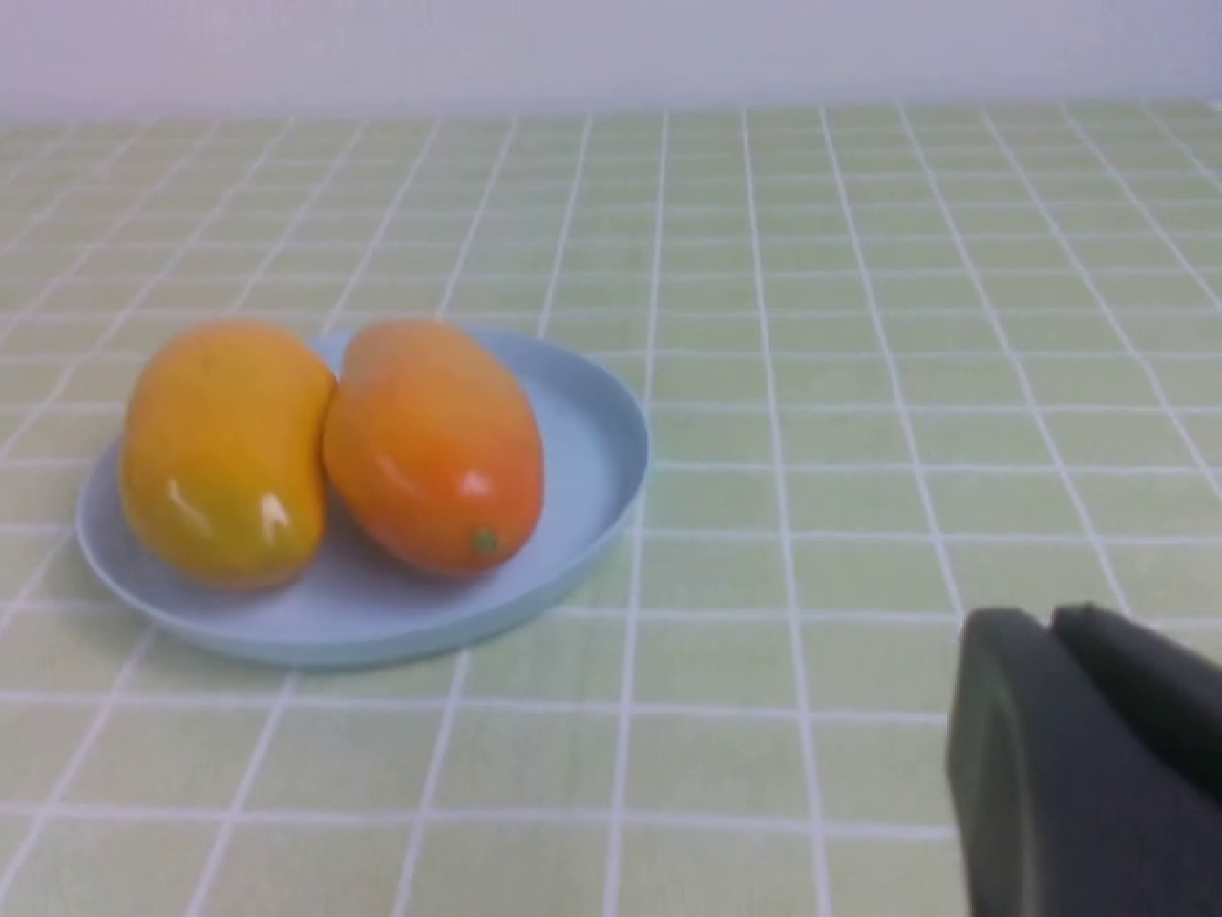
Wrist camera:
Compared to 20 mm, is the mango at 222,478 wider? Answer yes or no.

yes

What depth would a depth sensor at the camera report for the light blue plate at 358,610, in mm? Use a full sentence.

The camera sees the light blue plate at 358,610 at a depth of 373 mm.

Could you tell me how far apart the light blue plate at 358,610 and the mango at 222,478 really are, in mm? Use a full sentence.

Taking depth into account, the light blue plate at 358,610 and the mango at 222,478 are 61 mm apart.

